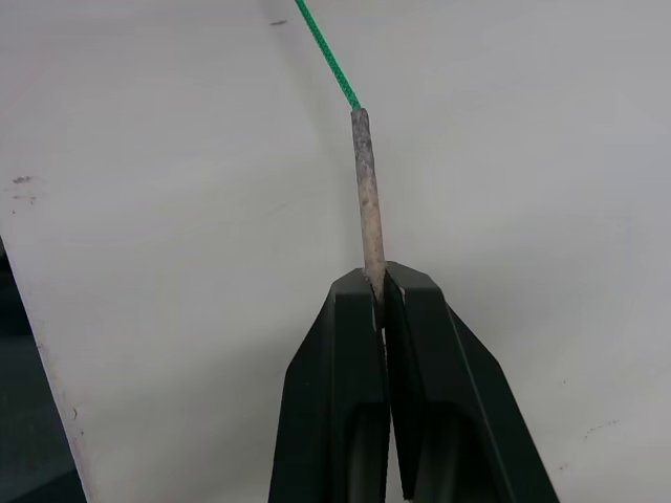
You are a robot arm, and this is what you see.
Question: Please report the distance between the lens and the surface at (423, 364). Use cm. Number only.
Answer: 6.3

Question: From where this photo was taken, how far away is the surface at (114, 324)? Use cm. Number only.
Answer: 11.0

Question: How far from the surface at (114, 324) is the surface at (423, 364)? Use cm. Number only.
Answer: 8.7

Question: If I'm looking through this camera, how far away is the surface at (51, 245)? Use cm. Number only.
Answer: 11.5

Question: What's the as-the-crow-flies distance from the surface at (110, 262) to the surface at (613, 418)? Use cm. Number only.
Answer: 15.2

